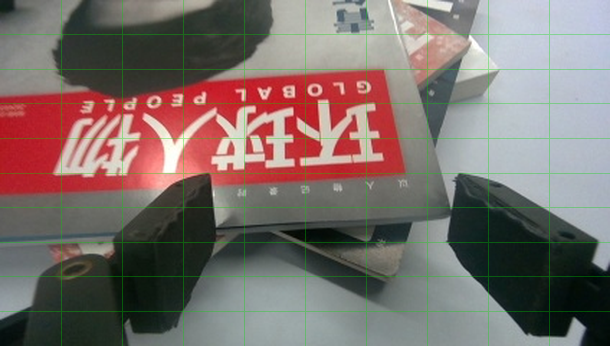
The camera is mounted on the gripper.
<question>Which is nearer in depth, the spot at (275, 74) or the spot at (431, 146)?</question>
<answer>The spot at (431, 146)</answer>
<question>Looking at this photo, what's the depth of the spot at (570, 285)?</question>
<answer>~6.1 cm</answer>
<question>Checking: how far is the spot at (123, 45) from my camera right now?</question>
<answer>~14.0 cm</answer>
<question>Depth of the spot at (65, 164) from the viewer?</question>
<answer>~10.1 cm</answer>
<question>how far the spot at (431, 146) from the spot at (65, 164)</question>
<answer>~11.8 cm</answer>
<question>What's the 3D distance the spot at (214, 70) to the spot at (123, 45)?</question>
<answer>~5.2 cm</answer>
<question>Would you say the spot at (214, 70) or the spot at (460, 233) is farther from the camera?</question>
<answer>The spot at (214, 70)</answer>
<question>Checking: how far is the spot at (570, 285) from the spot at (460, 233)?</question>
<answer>~2.6 cm</answer>
